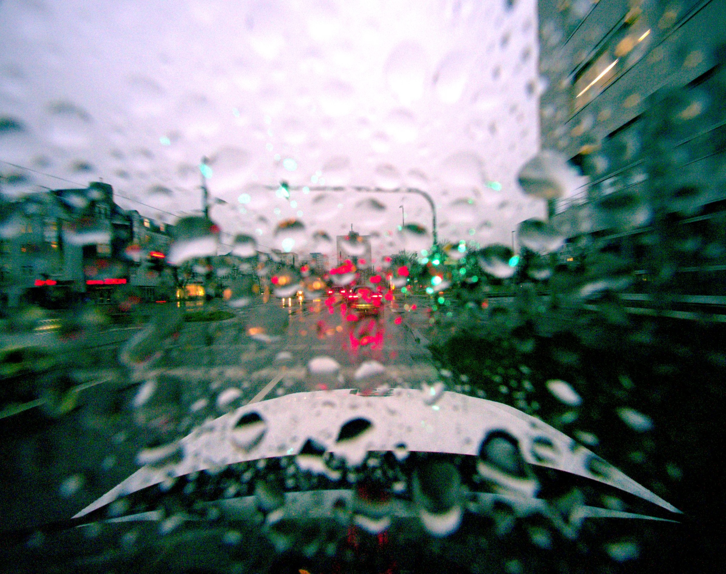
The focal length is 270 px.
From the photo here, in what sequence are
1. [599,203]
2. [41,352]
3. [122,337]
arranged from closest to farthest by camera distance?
[41,352]
[122,337]
[599,203]

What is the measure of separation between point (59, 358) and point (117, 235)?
55377mm

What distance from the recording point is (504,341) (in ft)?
20.1

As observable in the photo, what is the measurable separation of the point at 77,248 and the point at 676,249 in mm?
62975

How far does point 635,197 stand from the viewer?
961 cm

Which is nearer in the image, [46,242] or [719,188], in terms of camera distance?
[719,188]

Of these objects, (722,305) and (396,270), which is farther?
(396,270)

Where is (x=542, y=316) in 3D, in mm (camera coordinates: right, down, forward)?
(6469, 1140, 10054)

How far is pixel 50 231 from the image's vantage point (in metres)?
40.7

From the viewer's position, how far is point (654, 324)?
7.43 meters

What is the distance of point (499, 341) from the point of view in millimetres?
6171

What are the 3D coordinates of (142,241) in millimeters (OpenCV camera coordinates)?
(-41886, -7970, 50355)

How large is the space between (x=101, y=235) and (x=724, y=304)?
64.0 m

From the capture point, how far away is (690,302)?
26.8 feet

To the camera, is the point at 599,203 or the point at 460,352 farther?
the point at 599,203

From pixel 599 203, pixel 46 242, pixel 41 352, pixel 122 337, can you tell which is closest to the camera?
pixel 41 352

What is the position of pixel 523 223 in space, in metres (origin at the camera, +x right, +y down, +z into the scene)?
(3.66, -1.44, 6.38)

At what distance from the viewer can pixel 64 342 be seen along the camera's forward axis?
14.3ft

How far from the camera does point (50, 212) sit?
40.8 m

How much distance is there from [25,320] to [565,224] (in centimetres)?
1743

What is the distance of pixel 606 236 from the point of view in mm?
10968

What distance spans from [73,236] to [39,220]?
602cm

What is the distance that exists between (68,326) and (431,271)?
9.91 metres
